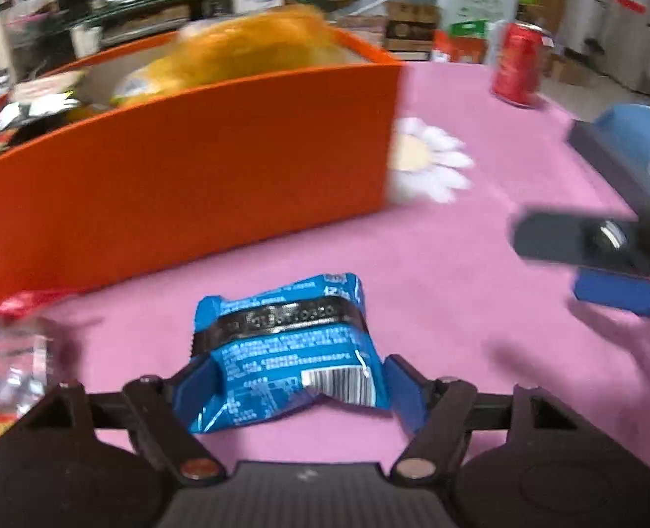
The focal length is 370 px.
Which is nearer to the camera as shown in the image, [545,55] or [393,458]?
[393,458]

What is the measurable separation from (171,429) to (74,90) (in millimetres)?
221

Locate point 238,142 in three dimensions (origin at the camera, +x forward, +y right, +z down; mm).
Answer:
(160, -39, -56)

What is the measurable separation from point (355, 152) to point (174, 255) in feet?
0.376

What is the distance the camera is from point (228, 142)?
15.8 centimetres

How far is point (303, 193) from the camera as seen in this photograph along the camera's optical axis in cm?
20.0

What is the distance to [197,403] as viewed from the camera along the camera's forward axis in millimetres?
112

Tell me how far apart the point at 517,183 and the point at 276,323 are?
24.3cm

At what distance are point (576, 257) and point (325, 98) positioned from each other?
12.7 centimetres

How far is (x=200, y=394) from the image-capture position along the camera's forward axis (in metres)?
0.116

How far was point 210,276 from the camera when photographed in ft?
0.654

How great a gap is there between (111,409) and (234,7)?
61.98 inches

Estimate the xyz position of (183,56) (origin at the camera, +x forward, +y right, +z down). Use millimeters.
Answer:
(180, -82, -123)

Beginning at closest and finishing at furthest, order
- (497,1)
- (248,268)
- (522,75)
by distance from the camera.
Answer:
(248,268) → (522,75) → (497,1)

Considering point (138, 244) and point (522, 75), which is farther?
point (522, 75)

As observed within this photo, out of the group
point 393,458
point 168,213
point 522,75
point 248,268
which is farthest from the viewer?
point 522,75

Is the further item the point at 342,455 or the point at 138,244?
the point at 138,244

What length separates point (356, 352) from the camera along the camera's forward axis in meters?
0.137

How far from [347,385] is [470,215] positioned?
164mm

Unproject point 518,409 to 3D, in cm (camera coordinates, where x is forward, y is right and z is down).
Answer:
(7.9, 4.9, 3.6)

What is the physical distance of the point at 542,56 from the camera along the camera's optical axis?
350 mm

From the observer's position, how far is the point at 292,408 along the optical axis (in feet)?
0.449

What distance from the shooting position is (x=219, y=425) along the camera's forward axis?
13.7 centimetres
